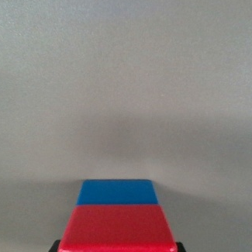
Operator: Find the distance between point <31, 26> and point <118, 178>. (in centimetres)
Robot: 11.3 centimetres.
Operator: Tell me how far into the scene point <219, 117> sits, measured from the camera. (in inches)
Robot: 8.1 inches.
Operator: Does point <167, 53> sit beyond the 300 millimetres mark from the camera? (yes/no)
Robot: No.
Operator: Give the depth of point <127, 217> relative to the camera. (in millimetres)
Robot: 151 millimetres.
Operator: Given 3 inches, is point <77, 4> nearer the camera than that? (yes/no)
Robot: No.
